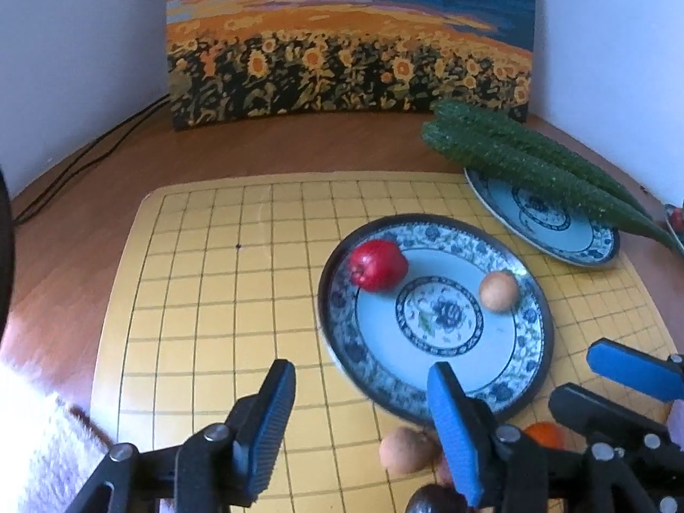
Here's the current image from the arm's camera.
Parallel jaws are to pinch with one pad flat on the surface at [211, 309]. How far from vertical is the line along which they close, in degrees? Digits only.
1
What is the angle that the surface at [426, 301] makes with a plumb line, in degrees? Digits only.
88
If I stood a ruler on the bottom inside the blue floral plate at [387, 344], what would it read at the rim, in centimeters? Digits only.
1.2
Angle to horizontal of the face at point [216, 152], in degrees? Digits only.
0
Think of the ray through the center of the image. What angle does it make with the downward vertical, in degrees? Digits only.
41
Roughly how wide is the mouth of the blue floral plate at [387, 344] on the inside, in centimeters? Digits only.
13.8
